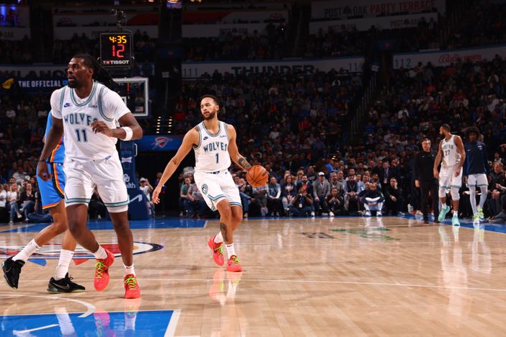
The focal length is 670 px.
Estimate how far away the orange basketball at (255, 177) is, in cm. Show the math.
Edges: (245, 175), (268, 175)
Actual size ~ 29.3 cm
Apparent size = 268 - 245 = 23 px
Depth = focal length * actual size / apparent size = 670 * 29.3 / 23 = 853.5 cm
